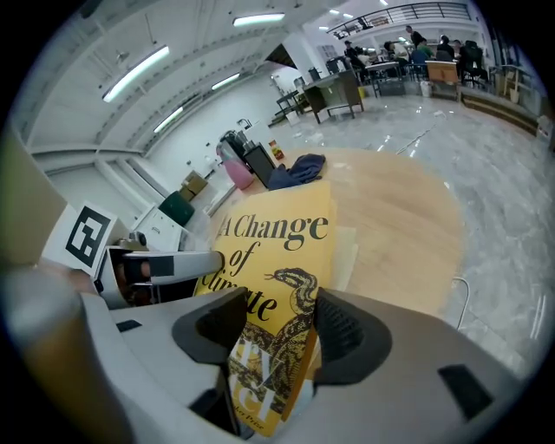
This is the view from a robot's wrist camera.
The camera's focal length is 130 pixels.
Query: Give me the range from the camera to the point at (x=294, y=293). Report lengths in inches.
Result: 3.5 in.
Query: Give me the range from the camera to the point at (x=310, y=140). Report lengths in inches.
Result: 70.8 in.
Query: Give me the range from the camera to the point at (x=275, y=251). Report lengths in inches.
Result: 4.2 in.
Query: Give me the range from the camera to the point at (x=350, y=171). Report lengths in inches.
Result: 11.1 in.
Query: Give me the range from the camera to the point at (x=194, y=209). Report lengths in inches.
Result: 114.5 in.
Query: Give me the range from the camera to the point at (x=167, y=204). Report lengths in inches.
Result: 87.7 in.
